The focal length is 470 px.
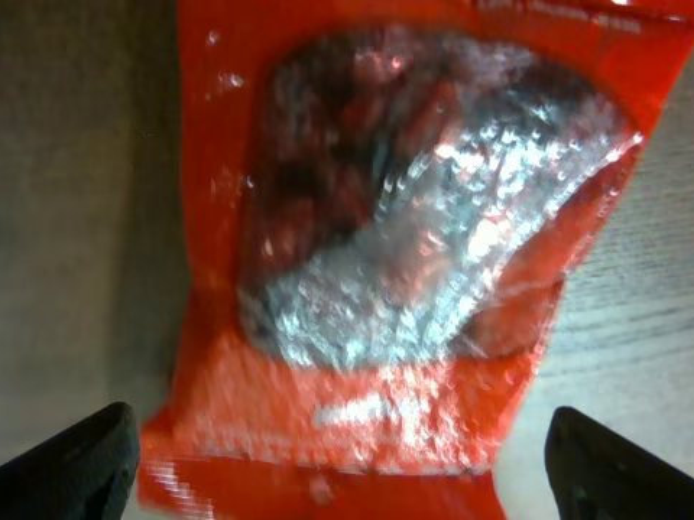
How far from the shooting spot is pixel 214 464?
134 millimetres

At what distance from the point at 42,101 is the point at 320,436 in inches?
4.29

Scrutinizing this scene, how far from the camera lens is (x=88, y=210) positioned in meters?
0.119

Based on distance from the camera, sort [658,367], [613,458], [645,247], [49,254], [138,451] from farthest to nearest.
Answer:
1. [658,367]
2. [645,247]
3. [49,254]
4. [138,451]
5. [613,458]

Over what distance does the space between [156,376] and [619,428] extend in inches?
7.20

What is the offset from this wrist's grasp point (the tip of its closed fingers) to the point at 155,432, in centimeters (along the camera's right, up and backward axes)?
(-5.2, -1.4, -3.5)

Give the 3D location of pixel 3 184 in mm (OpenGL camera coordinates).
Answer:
(-85, 19, -113)

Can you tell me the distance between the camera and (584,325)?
165 mm

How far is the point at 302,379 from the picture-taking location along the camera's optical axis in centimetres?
12.2

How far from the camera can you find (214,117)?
99 mm

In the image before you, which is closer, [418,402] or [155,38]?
[155,38]

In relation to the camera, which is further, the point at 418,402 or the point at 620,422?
the point at 620,422

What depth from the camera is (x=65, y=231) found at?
12.1 centimetres

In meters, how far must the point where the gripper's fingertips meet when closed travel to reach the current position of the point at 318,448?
0.042

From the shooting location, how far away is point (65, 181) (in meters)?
0.115

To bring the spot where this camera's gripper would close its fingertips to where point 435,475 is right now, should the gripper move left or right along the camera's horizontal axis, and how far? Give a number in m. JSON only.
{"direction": "right", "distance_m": 0.029}

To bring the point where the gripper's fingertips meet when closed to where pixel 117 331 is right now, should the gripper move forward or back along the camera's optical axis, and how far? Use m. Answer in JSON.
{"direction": "forward", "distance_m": 0.042}

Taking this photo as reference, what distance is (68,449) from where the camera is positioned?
0.072 meters

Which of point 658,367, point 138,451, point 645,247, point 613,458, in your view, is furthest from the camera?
point 658,367

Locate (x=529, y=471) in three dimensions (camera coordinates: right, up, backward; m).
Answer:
(0.078, -0.090, -0.200)

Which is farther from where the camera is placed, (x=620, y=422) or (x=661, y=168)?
(x=620, y=422)

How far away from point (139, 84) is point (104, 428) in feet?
0.247

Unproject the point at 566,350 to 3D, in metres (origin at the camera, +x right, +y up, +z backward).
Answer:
(0.079, -0.033, -0.170)

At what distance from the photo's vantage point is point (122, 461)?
0.089m

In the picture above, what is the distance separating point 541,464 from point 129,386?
16.5 cm

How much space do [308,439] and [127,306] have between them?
0.210ft

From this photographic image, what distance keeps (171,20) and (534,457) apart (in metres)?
0.201
